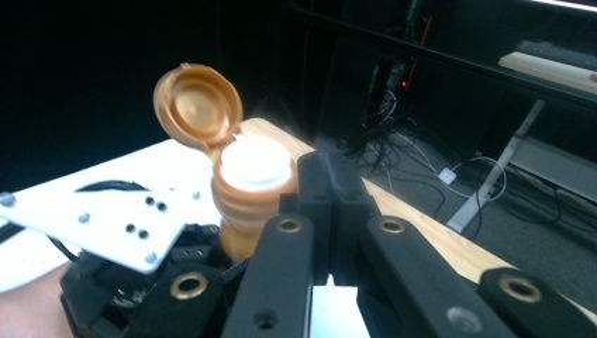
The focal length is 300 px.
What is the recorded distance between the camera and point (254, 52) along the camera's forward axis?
1.325 metres

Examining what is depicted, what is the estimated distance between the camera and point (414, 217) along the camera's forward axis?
46.9cm

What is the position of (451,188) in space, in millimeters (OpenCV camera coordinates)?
(847, 102, 1638)

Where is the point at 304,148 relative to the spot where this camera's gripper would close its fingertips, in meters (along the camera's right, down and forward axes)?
(0.010, -0.044, 0.479)

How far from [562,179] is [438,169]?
54.2 centimetres

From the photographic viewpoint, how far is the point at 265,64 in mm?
1395

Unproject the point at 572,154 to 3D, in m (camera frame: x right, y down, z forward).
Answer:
(1.180, -0.064, 1.281)

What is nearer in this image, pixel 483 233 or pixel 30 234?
pixel 30 234

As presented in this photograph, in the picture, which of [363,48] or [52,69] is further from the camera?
[363,48]

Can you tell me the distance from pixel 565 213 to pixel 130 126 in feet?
6.881

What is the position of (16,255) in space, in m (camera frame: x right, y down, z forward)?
(-0.308, 0.096, 0.333)

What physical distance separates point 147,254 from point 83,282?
0.048m

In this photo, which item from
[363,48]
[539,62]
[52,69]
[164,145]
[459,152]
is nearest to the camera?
[164,145]

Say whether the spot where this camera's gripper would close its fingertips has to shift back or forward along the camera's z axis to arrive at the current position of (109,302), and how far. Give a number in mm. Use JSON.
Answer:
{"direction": "forward", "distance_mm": 38}

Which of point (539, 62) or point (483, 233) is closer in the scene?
point (539, 62)

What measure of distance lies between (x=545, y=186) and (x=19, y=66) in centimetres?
238.9

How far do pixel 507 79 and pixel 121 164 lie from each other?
3.156 ft

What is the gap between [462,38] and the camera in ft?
5.146

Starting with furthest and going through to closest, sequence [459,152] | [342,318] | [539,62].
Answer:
[459,152] > [539,62] > [342,318]

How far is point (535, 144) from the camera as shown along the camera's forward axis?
133.5cm

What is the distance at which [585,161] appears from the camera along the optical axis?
4.100 feet

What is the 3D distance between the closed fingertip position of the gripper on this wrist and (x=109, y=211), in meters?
0.098

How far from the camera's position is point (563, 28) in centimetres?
124.8

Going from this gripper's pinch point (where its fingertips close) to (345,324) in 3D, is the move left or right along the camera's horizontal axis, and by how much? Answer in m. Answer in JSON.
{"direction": "right", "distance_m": 0.043}

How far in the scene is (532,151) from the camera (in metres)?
1.353

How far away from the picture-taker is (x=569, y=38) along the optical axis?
48.92 inches

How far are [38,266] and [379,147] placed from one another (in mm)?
1774
